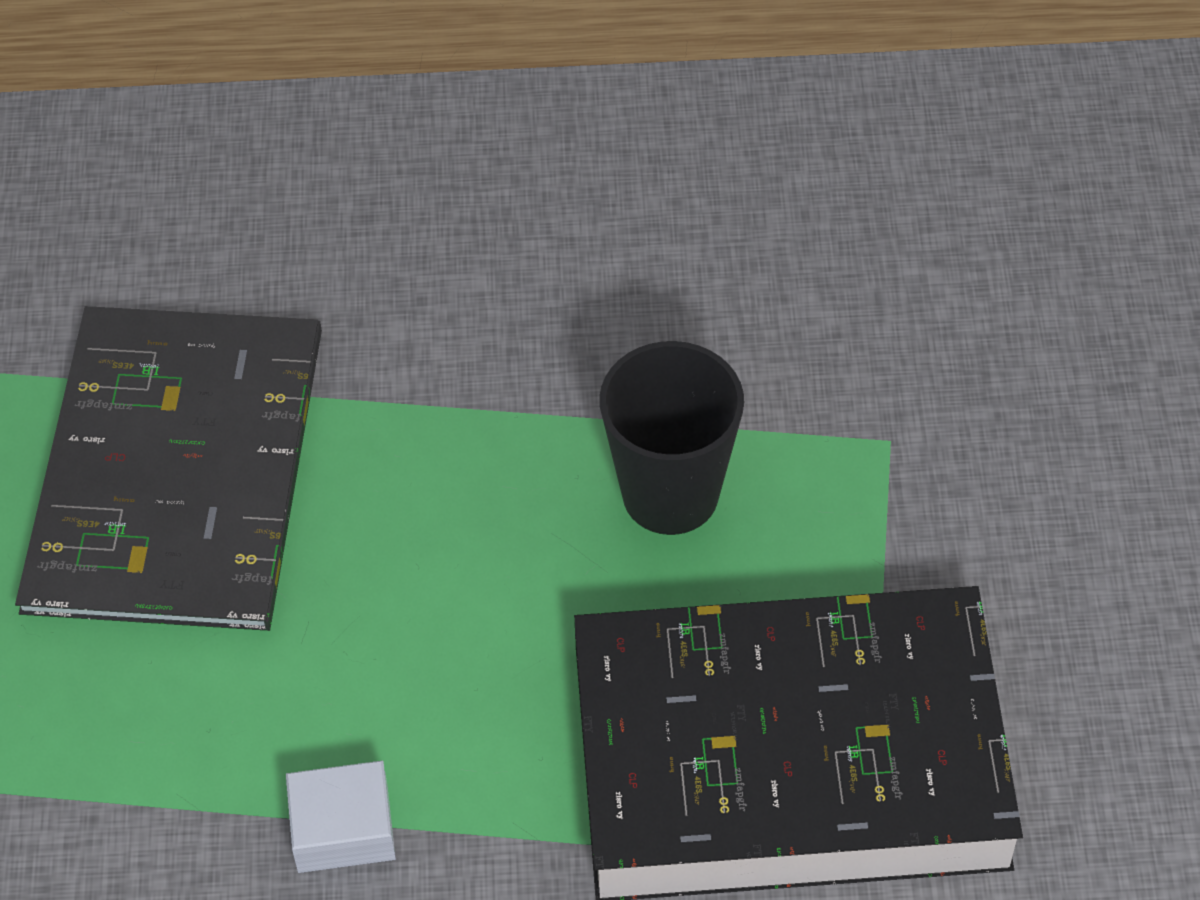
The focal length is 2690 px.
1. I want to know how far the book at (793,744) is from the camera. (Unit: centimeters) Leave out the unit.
116.2
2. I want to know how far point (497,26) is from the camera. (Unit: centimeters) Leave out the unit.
263.8
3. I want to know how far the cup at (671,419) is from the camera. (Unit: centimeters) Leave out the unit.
126.3
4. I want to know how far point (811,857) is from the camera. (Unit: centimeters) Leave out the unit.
114.0
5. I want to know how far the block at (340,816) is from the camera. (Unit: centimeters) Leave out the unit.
115.5
